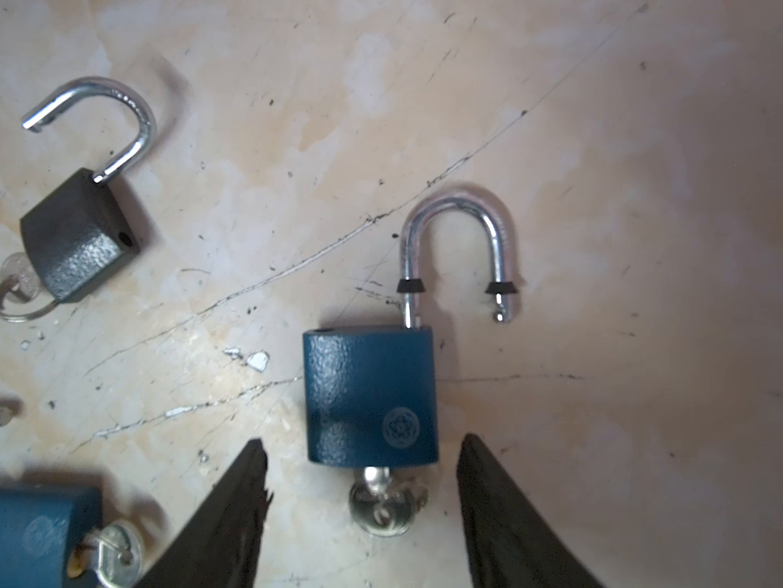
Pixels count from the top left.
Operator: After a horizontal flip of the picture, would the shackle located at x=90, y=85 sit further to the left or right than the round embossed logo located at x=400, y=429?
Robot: Right
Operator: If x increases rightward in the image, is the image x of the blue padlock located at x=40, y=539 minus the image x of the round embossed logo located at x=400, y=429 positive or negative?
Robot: Negative
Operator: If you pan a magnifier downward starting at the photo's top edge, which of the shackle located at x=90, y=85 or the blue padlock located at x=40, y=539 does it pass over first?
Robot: The shackle
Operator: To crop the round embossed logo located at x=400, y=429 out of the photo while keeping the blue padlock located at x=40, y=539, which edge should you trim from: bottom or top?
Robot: Top
